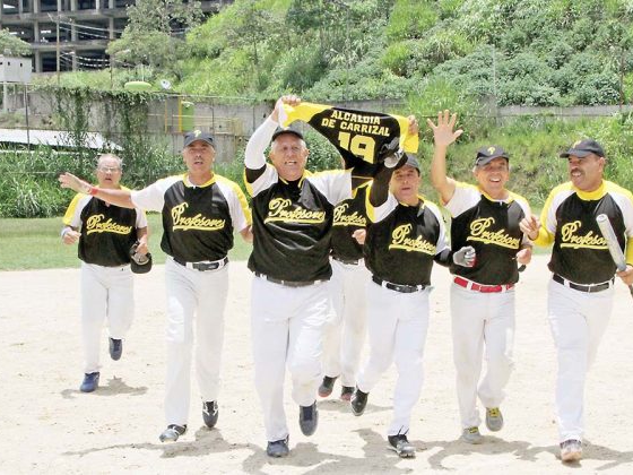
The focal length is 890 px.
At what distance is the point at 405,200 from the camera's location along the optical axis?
684 cm

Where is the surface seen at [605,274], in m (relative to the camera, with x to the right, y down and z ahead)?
(2.16, 0.28, 6.59)

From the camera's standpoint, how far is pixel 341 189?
661cm

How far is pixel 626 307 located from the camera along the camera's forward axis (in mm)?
13553

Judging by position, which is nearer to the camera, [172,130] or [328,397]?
[328,397]

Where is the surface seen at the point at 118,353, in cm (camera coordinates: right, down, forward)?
(-205, 120, 930)

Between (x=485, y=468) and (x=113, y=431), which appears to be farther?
(x=113, y=431)

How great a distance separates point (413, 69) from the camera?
4817cm

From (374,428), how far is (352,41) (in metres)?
48.0

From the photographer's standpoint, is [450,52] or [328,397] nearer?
[328,397]

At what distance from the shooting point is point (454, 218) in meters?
6.88

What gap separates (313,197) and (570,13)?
1779 inches

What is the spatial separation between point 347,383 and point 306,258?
2317mm

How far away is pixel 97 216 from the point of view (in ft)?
29.1

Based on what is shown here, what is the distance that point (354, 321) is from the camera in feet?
27.2

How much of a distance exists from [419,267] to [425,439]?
138 centimetres

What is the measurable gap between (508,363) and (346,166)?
1957 millimetres

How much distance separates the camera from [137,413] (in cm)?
782

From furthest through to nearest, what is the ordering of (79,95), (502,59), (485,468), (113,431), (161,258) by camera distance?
(502,59), (79,95), (161,258), (113,431), (485,468)

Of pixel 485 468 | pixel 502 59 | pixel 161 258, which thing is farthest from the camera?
pixel 502 59

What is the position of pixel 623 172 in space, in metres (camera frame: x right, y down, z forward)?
(11.76, -2.49, 33.66)

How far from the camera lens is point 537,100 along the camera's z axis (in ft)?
134

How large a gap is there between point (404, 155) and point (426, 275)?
37.8 inches
